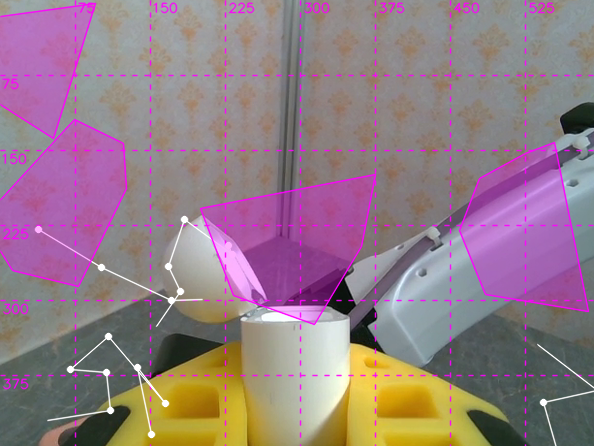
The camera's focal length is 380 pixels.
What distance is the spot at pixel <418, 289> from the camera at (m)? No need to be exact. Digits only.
0.21

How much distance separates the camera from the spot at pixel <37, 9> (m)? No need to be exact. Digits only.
0.48

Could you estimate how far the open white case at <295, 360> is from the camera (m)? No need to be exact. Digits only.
0.06

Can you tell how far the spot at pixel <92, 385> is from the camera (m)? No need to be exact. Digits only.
0.50

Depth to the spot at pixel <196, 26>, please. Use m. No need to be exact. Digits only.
0.67

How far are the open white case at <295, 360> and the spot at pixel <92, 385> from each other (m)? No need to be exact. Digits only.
0.55

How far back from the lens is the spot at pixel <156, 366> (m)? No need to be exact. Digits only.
0.23

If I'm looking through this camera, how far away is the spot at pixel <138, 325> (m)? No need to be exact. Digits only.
0.62

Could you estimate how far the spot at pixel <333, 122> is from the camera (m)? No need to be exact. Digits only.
0.87

